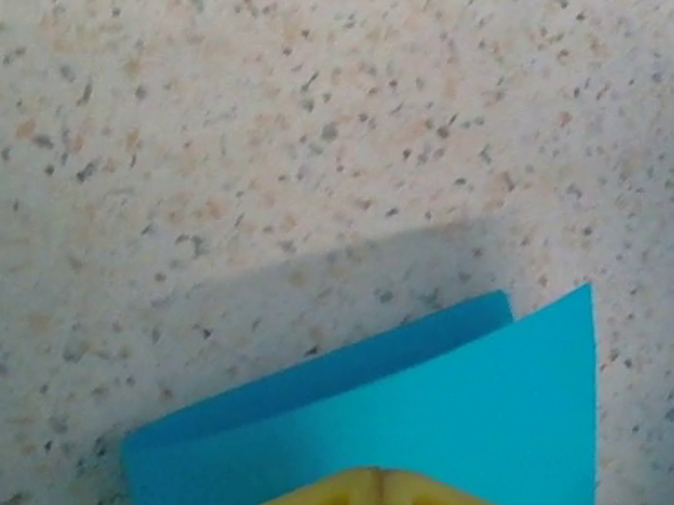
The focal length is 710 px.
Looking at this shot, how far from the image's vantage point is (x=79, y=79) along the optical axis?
0.404ft

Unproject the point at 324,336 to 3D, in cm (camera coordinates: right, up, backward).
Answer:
(-0.2, -1.6, -13.8)

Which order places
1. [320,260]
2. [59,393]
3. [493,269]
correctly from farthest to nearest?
[493,269]
[320,260]
[59,393]

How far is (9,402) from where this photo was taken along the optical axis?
0.111m

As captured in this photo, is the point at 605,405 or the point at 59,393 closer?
the point at 59,393

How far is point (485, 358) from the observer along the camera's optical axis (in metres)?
0.127

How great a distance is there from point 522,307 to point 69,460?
0.101 m

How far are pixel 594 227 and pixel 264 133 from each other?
0.092 metres

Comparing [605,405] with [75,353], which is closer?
[75,353]

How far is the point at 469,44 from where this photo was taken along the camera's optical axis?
0.167 metres

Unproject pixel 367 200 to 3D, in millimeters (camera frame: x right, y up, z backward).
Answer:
(7, 11, -147)

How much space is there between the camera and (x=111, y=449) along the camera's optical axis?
4.62 inches

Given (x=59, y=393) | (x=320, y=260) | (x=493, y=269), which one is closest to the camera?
(x=59, y=393)

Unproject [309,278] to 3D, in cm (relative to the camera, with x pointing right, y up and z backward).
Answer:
(-0.5, -0.5, -13.9)

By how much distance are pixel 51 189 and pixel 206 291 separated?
0.031 meters

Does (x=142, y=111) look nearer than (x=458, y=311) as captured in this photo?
Yes

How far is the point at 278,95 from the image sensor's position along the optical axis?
0.462ft

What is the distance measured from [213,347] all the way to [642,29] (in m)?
0.155

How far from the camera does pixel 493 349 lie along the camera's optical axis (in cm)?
12.8

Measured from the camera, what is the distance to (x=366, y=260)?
5.71 inches

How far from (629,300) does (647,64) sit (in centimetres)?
7.0

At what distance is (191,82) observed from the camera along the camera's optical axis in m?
0.133

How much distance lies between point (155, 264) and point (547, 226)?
0.313 feet
